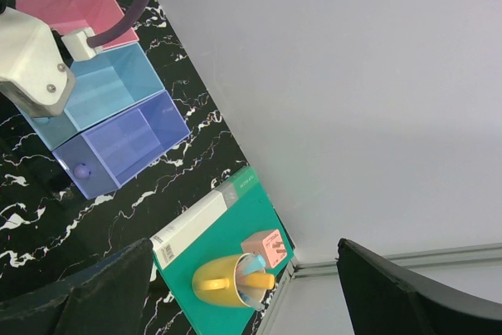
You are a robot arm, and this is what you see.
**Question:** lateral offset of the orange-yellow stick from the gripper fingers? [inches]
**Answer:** 1.0 in right

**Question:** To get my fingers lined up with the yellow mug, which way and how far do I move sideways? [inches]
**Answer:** 1.2 in left

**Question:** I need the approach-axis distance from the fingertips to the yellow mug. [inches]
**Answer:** About 5.2 in

